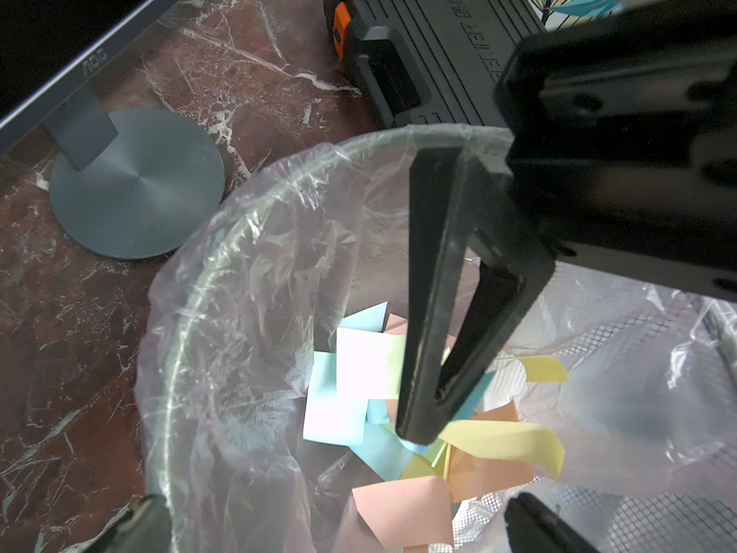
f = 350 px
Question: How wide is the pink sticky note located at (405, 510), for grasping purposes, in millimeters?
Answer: Around 65 mm across.

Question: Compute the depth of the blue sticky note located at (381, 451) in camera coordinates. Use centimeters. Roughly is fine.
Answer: The camera is 29 cm from the blue sticky note located at (381, 451).

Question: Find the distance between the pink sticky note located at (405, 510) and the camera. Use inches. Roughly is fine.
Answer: Its depth is about 10 in.

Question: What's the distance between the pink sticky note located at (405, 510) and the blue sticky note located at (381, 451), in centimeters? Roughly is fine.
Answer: Straight line: 5 cm.

